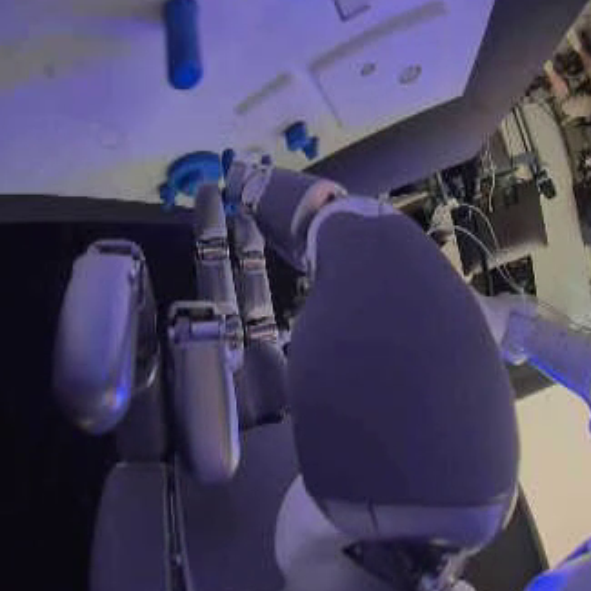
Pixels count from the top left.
Please report the distance between the lens and point (351, 126).
25.2 centimetres

How much depth separates point (417, 95) from point (439, 206)?
115.4 centimetres

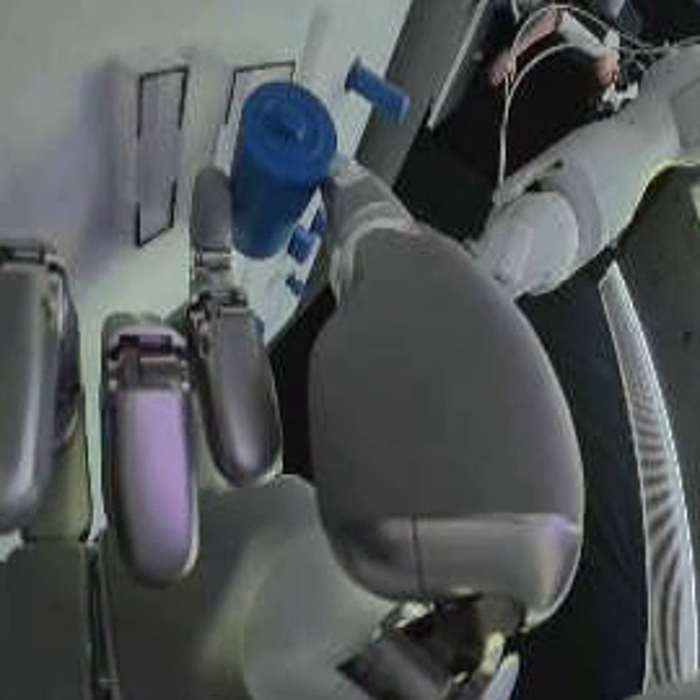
Please report the distance between the lens and point (79, 296).
10.7 centimetres

How much depth separates point (167, 42) from point (278, 58)?
5.4 centimetres

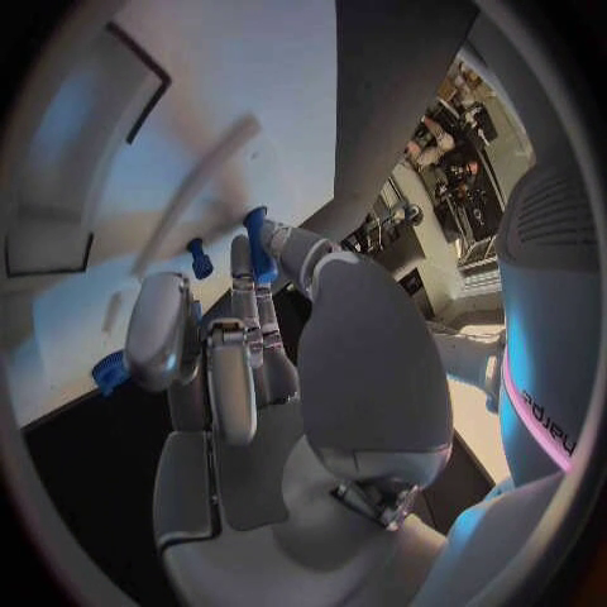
Please report the distance between the lens and point (175, 248).
9.1 centimetres

How much depth separates point (245, 206) from point (218, 281)?
7.8 centimetres

